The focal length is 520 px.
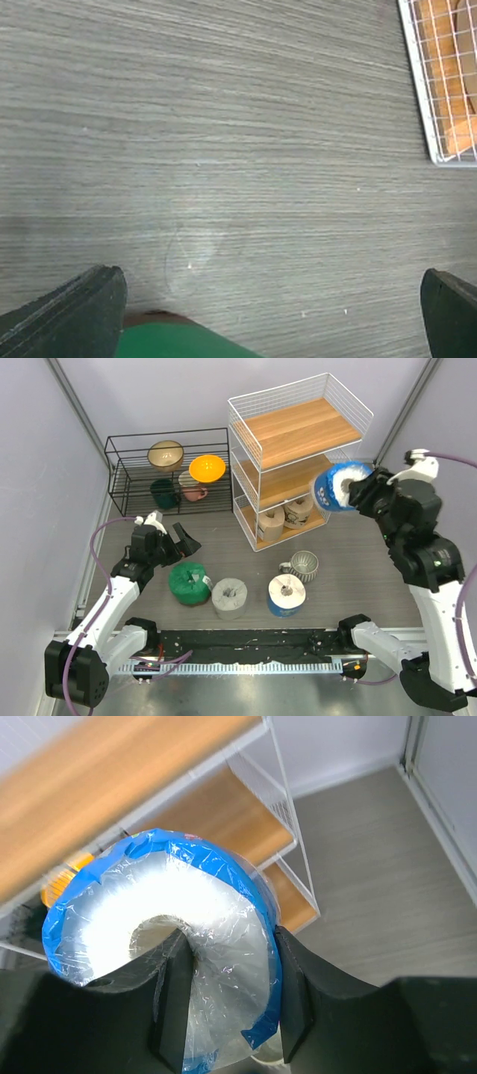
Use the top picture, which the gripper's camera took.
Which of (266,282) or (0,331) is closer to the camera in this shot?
(0,331)

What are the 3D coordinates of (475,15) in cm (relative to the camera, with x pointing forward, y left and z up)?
(31.8, -14.8, 10.3)

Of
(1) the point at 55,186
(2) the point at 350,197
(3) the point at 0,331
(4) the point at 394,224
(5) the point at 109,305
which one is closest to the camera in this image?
(3) the point at 0,331

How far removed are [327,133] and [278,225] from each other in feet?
0.21

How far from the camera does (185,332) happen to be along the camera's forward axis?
0.727ft

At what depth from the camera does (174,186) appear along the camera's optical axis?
0.26 metres

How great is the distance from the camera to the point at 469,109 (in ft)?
1.16

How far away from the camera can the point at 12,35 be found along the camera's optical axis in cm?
22.2

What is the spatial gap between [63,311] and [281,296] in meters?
0.20

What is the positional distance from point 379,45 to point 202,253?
17.5 centimetres

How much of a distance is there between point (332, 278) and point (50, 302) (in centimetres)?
23.0

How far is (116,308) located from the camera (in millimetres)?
141

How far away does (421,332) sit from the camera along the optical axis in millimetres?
360

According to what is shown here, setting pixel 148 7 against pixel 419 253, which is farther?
pixel 419 253

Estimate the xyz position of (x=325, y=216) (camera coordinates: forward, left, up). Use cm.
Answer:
(31.0, -5.2, -2.3)

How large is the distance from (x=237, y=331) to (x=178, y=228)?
6.8 centimetres

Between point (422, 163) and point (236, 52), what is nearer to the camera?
point (236, 52)

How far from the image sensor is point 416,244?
354 mm

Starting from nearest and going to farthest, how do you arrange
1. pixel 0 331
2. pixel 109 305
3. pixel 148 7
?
pixel 0 331
pixel 109 305
pixel 148 7

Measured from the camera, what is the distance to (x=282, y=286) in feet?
0.97

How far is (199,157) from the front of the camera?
26.6 cm

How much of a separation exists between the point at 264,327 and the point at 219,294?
0.120 ft

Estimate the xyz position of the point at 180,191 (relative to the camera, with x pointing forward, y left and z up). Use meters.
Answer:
(0.261, 0.029, -0.006)
